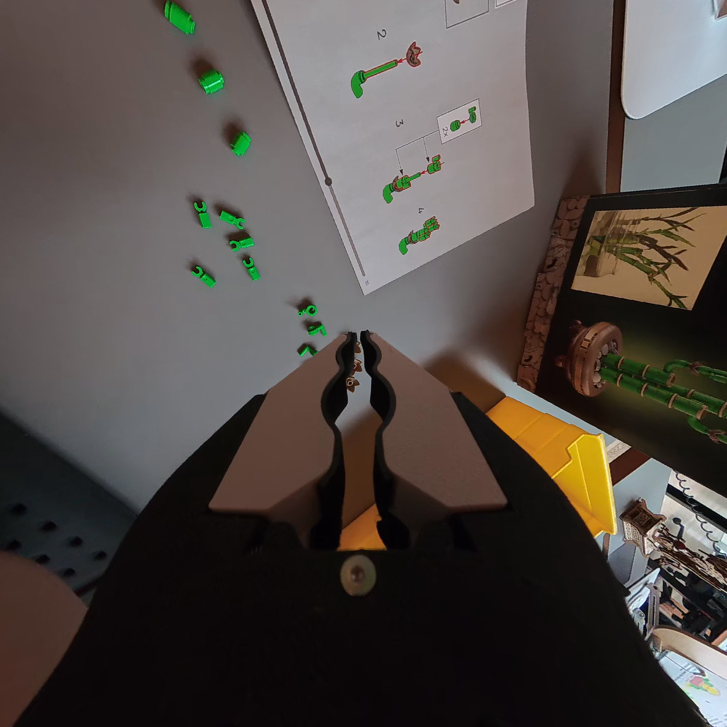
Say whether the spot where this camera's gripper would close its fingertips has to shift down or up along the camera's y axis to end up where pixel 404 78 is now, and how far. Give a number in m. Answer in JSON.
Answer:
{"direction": "up", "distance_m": 0.170}

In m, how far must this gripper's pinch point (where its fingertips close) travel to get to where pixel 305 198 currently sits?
0.115

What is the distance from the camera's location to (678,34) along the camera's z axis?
252mm

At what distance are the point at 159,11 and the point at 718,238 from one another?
33.8cm

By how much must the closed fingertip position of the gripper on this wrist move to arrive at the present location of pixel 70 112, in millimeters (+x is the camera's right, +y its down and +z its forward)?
(-143, -110, -3)

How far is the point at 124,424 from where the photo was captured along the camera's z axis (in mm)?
215

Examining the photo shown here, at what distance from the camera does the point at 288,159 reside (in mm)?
191

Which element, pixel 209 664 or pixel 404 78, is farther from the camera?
pixel 404 78

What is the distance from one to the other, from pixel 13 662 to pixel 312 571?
0.280m

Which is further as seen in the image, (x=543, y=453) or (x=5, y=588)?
(x=543, y=453)

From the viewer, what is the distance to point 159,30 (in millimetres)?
150

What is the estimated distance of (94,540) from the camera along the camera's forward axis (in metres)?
0.218

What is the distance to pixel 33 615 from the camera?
0.199 m

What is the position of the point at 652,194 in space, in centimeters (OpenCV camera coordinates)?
(20.8, -12.2, 21.9)

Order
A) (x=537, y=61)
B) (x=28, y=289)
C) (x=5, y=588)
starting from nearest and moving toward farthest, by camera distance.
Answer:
(x=28, y=289) < (x=5, y=588) < (x=537, y=61)

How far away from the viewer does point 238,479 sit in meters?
0.070

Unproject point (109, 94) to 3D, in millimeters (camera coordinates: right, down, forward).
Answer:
(-127, -134, 153)

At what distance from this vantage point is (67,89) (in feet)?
0.482

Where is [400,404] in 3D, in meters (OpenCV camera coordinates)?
(0.011, 0.013, 0.092)

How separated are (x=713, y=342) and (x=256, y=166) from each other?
1.030ft

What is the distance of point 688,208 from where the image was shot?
0.665 ft

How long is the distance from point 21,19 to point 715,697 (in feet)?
4.752

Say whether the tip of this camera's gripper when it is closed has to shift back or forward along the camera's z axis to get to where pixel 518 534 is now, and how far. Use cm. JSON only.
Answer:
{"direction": "back", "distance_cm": 9.4}

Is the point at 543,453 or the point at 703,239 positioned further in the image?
the point at 543,453

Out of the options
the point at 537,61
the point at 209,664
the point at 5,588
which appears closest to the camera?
the point at 209,664

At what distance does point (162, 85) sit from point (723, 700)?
140.5 cm

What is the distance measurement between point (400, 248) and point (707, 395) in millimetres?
235
